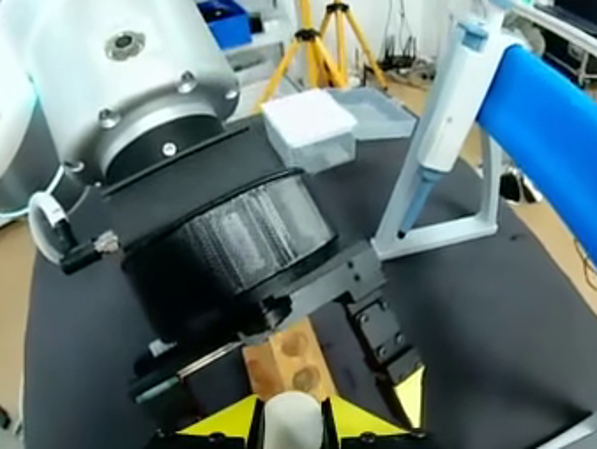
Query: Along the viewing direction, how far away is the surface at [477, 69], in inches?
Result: 8.5 inches.
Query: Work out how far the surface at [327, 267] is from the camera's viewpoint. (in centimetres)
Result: 16.3 centimetres.
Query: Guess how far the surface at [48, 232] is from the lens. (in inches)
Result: 8.3 inches.
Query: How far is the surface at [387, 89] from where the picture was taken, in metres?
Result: 2.286 metres.
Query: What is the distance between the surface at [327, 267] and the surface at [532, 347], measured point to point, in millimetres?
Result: 300 millimetres.
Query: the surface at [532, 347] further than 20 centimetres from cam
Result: Yes.
